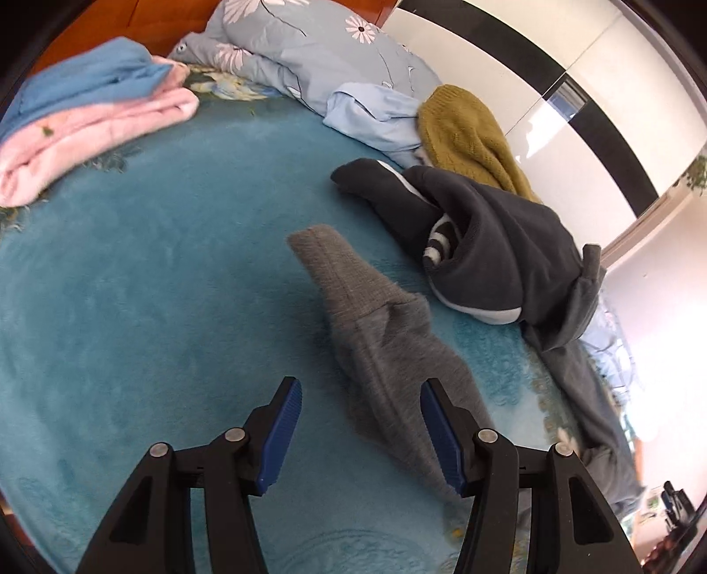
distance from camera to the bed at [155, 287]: 14.1 cm
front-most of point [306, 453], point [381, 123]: point [306, 453]
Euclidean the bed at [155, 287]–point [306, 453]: 14.1 cm
